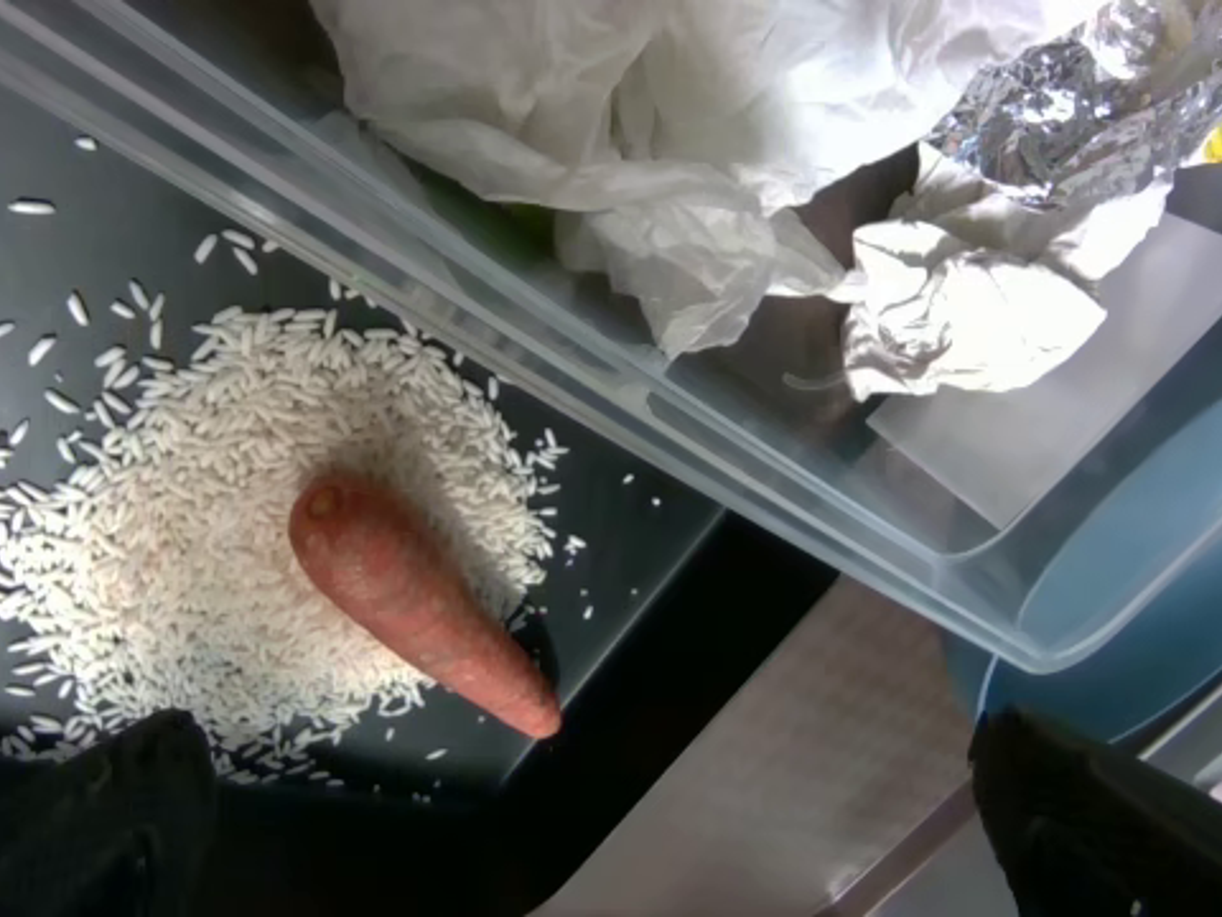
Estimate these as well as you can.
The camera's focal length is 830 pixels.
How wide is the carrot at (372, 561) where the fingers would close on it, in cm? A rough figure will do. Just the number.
2
